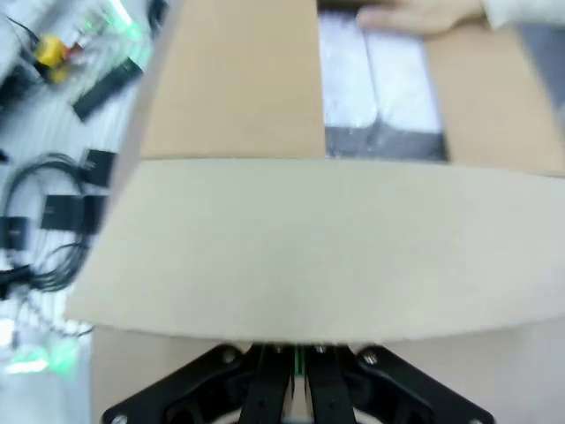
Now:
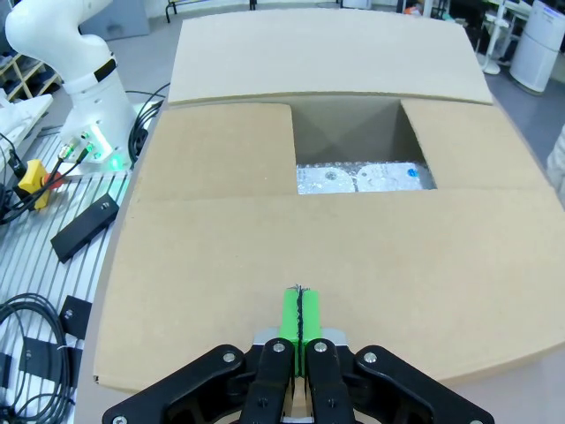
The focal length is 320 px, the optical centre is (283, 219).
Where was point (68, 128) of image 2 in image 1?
[86, 4]
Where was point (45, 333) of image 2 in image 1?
[66, 187]
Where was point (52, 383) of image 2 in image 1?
[72, 234]
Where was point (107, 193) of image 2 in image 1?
[128, 58]
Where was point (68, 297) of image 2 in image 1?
[90, 151]
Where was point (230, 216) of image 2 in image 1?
[263, 38]
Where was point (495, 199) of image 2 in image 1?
[478, 58]
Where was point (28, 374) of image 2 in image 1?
[49, 230]
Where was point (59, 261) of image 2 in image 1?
[81, 122]
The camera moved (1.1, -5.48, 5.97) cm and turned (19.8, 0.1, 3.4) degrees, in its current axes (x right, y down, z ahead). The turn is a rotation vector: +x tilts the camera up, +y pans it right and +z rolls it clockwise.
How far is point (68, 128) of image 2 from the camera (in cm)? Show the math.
Same point in image 1: (86, 4)
Lens distortion: too large to triangulate
Depth ≈ 55.0 cm
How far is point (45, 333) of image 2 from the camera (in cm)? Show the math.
Same point in image 1: (66, 187)
Lens distortion: too large to triangulate
Depth ≈ 39.1 cm
